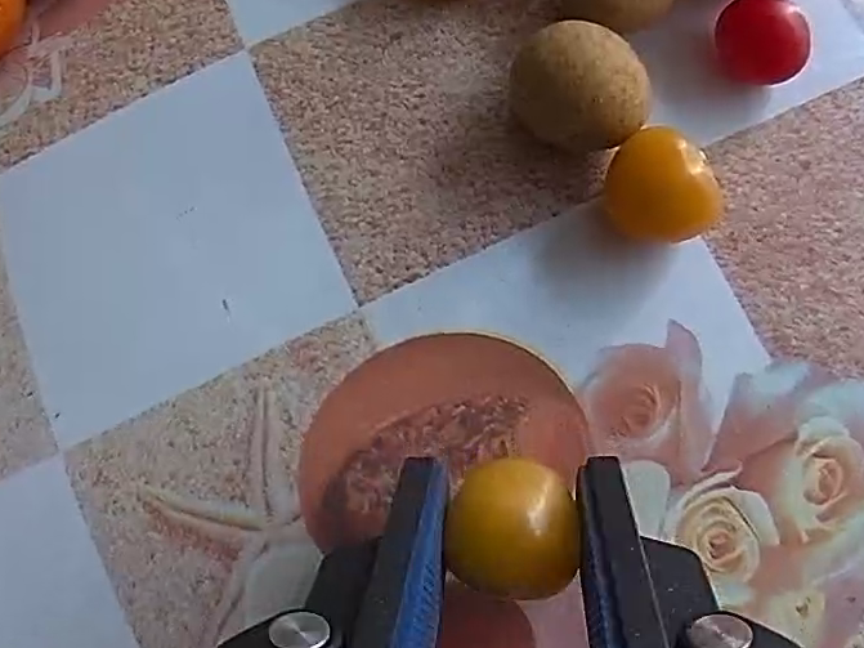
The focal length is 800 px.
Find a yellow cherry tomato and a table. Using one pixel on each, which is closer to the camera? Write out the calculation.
Yellow cherry tomato: at (514, 528), depth ≈ 11.2 cm
Table: at (198, 236), depth ≈ 14.7 cm
Depths: 11.2 < 14.7
Closer: yellow cherry tomato
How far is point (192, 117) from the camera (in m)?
0.155
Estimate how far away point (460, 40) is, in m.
0.163
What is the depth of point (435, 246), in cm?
15.0
